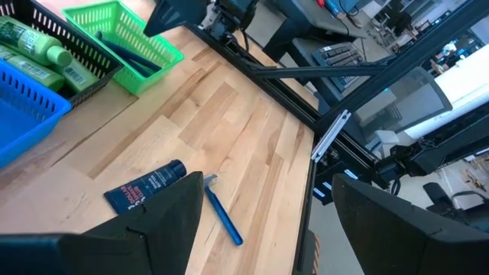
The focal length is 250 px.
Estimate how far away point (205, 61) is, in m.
0.57
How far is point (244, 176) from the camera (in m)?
0.45
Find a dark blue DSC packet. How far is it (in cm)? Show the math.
Pixel: (127, 195)
Opposite edges: (111, 204), (185, 167)
Size in the image = √((185 - 111)² + (204 - 167)²) = 83 px
True size ≈ 10.8 cm
Depth = focal length × true size / size in the image = 250 × 10.8 / 83 = 32.5 cm
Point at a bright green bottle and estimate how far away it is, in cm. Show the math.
Pixel: (34, 44)
Opposite edges: (27, 56), (39, 31)
Size in the image = √((39 - 27)² + (56 - 31)²) = 28 px
True size ≈ 3.5 cm
Depth = focal length × true size / size in the image = 250 × 3.5 / 28 = 31.2 cm
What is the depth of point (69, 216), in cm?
27.5
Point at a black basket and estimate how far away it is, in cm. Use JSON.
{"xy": [38, 21], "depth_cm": 34.2}
